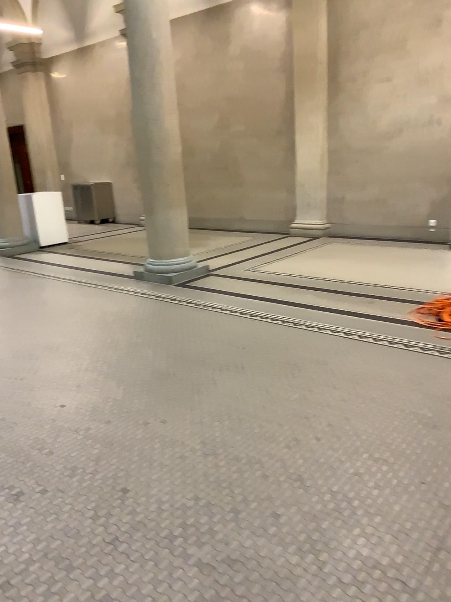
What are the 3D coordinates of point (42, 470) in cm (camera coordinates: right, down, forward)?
(-93, 89, 254)

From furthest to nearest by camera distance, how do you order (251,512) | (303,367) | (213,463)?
(303,367) → (213,463) → (251,512)

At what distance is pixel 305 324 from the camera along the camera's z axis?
447 cm

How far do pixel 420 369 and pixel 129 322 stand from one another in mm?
2643

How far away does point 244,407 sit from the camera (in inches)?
121

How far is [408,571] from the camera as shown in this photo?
1.82 m

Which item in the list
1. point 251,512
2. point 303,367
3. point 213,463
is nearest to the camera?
point 251,512

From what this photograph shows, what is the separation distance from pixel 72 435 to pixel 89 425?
12cm

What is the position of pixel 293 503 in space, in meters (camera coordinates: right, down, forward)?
(0.31, 0.92, 2.20)

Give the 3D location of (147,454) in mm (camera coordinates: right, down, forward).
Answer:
(-403, 839, 2629)

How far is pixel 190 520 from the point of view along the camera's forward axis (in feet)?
7.01

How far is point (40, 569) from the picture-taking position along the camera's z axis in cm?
192

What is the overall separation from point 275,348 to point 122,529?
7.02 feet

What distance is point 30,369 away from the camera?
3.82 metres

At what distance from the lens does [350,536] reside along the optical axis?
200 cm

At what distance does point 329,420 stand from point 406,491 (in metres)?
0.67

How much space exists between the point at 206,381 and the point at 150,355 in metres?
0.70

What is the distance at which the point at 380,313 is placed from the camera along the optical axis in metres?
4.61

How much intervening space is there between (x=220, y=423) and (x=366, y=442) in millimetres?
814

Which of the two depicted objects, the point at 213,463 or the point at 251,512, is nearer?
the point at 251,512

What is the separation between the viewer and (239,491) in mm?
2301
